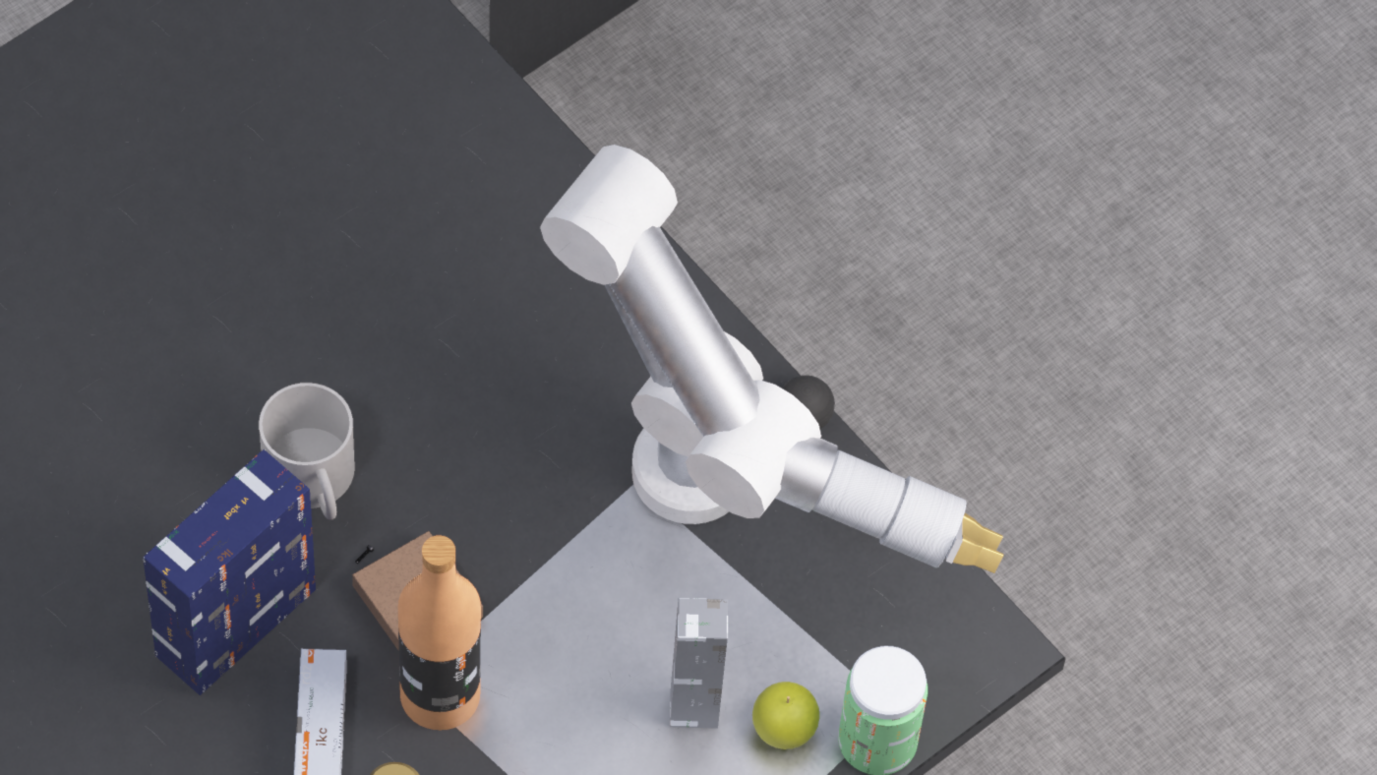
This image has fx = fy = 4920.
The scene depth at the mug located at column 311, row 440 is 4.79 meters.
The scene depth at the jar located at column 882, row 710 is 4.53 meters.
The scene depth at the box located at column 230, row 571 is 4.52 meters.
